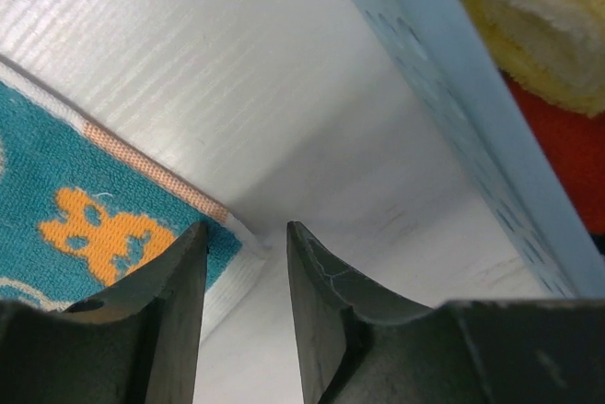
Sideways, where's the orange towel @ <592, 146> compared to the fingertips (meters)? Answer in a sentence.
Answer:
The horizontal offset in the image from the tool tip to the orange towel @ <592, 146> is 0.08 m right.
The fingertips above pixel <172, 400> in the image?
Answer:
Yes.
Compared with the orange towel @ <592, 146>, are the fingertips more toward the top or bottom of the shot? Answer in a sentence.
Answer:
The fingertips are closer to the bottom edge than the orange towel @ <592, 146>.
